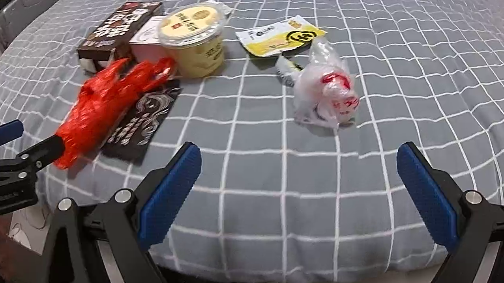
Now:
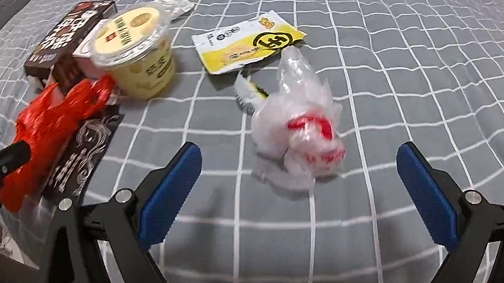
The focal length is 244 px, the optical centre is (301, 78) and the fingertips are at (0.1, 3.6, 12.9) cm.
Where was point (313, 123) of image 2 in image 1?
[338, 78]
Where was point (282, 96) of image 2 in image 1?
[315, 65]
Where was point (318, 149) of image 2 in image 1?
[342, 95]
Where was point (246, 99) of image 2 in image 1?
[286, 74]
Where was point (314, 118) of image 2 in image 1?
[339, 76]
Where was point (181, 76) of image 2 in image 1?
[229, 62]
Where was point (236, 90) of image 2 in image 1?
[277, 68]
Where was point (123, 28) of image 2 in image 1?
[186, 20]
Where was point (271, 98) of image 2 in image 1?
[307, 67]
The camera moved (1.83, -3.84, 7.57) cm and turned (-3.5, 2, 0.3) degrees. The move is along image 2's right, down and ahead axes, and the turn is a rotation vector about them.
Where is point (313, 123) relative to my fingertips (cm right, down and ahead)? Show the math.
In image 1: (338, 78)
Lens distortion: small
With the camera's turn undone = (338, 78) rotated by (3.5, -2, -0.3) degrees = (329, 63)
Shift in y = 63 - 123 = -60 px
Pixels from centre = 63 - 78 = -15 px
Depth = (focal length * move down - pixels from centre * move ahead) / shift = (244 * (-3.84) - (-15) * 7.57) / (-60) = (-936.96 - (-113.55)) / (-60) = -823.41 / (-60) = 13.7 cm
Right of the camera = (x - centre x) * depth / focal length = (313 - 301) * 13.7 / 244 = 0.7 cm
Down from the camera = (y - centre y) * depth / focal length = (123 - 78) * 13.7 / 244 = 2.5 cm
Offset = (right, down, depth) - fingertips = (0.7, 2.5, 13.7) - (0.1, 3.6, 12.9) = (0.6, -1.1, 0.8) cm
Between the fingers? maybe
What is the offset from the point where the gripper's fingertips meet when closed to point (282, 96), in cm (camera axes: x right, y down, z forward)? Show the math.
In image 1: (315, 65)
Lens distortion: small
With the camera's turn undone = (315, 65) rotated by (3.5, -2, -0.3) degrees = (306, 50)
Shift in y = 50 - 96 = -46 px
Pixels from centre = 50 - 78 = -28 px
Depth = (focal length * move down - pixels from centre * move ahead) / shift = (244 * (-3.84) - (-28) * 7.57) / (-46) = (-936.96 - (-211.96)) / (-46) = -725 / (-46) = 15.8 cm
Right of the camera = (x - centre x) * depth / focal length = (282 - 301) * 15.8 / 244 = -1.2 cm
Down from the camera = (y - centre y) * depth / focal length = (96 - 78) * 15.8 / 244 = 1.2 cm
Offset = (right, down, depth) - fingertips = (-1.2, 1.2, 15.8) - (0.1, 3.6, 12.9) = (-1.3, -2.4, 2.9) cm
Between the fingers? no
